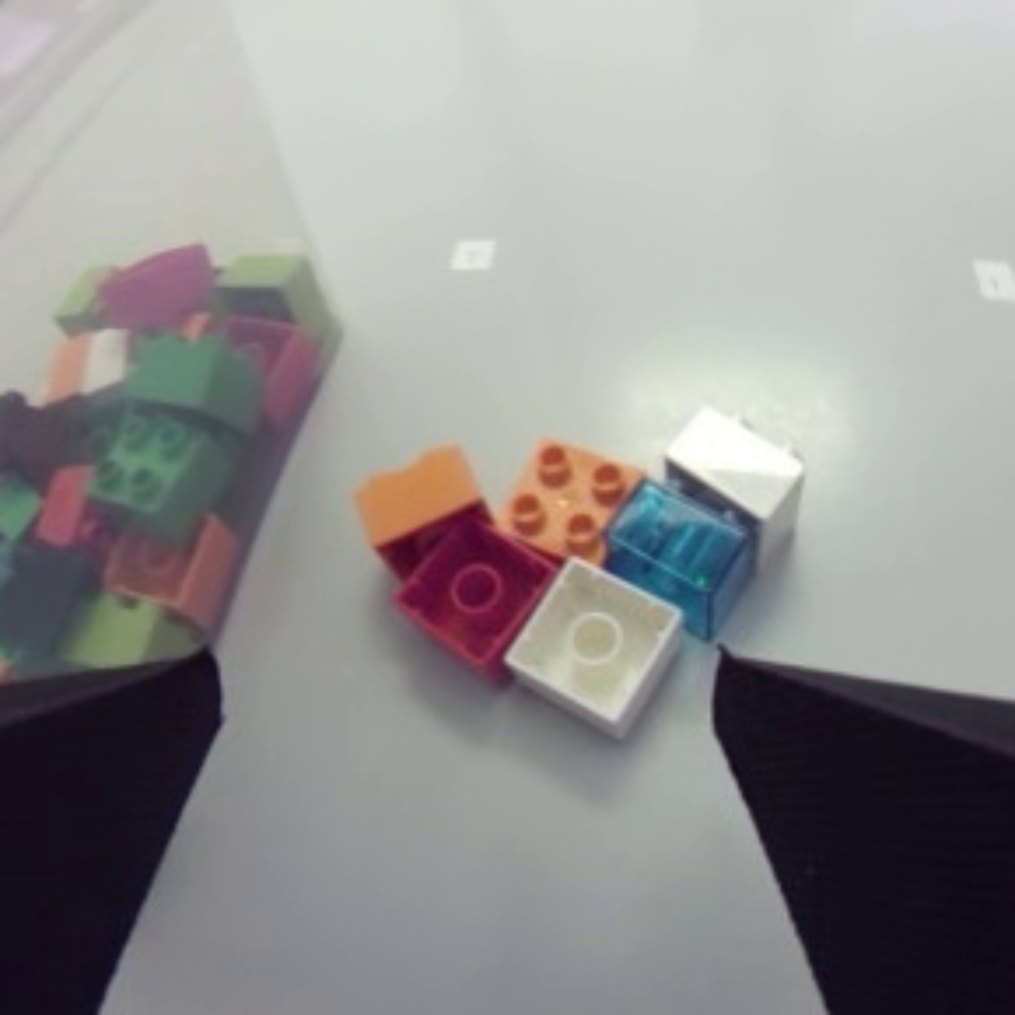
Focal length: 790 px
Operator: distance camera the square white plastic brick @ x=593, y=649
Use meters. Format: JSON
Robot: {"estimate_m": 0.18}
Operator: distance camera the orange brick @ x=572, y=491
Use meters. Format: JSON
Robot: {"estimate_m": 0.21}
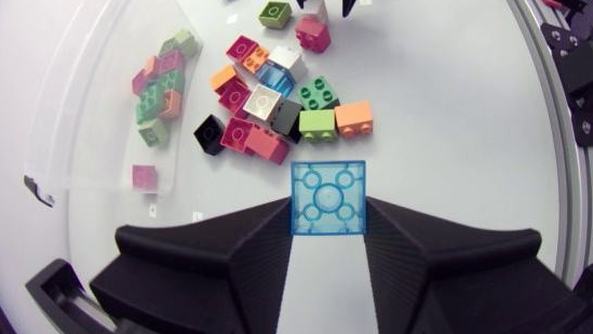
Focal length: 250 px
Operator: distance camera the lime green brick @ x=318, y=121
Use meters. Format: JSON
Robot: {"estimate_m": 0.22}
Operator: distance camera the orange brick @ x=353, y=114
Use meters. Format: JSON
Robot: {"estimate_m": 0.21}
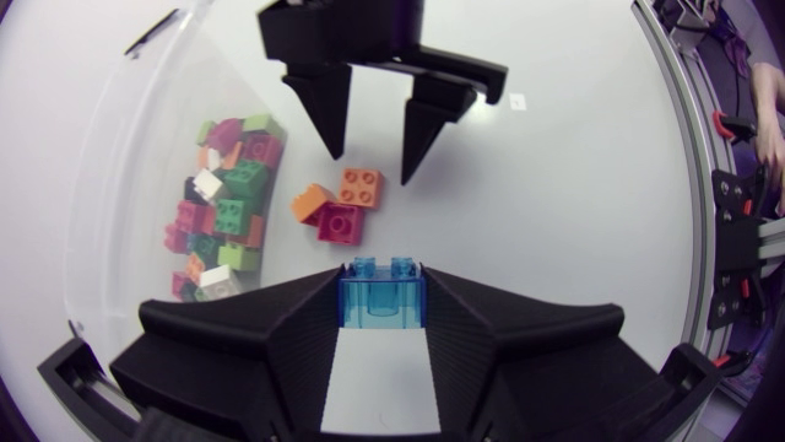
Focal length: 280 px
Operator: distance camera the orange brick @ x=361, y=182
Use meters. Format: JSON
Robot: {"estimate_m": 0.23}
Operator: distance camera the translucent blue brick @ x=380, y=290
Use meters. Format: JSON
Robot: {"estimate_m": 0.10}
